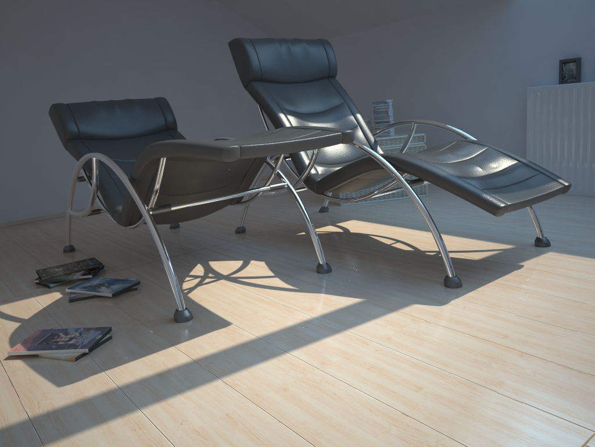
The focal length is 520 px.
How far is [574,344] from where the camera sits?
1618mm

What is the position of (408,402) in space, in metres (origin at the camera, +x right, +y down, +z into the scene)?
(0.30, 0.48, 1.39)

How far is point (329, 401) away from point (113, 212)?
66.9 inches

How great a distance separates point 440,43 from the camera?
14.9 feet

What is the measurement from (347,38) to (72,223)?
10.8 feet

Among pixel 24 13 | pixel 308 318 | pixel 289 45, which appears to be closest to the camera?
pixel 308 318

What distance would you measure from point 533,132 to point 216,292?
284 cm

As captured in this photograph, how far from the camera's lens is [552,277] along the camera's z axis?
7.22 feet

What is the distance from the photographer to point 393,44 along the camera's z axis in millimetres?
4943

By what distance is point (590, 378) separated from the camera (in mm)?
1425

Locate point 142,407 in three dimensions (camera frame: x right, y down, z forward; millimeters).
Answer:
(-445, 527, 1476)

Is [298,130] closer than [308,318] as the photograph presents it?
No

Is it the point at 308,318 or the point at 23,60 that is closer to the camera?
the point at 308,318

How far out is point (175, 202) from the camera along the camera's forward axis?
2.57m

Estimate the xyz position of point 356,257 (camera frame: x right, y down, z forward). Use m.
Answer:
(0.31, 0.18, 2.73)

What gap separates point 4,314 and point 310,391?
1.63m

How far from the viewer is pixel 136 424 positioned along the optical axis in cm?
140

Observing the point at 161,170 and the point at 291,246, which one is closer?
the point at 161,170

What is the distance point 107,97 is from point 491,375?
14.9 feet

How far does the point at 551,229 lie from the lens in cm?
295

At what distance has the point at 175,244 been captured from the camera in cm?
336

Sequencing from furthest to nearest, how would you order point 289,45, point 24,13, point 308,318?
point 24,13 → point 289,45 → point 308,318

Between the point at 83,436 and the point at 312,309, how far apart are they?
0.97 metres
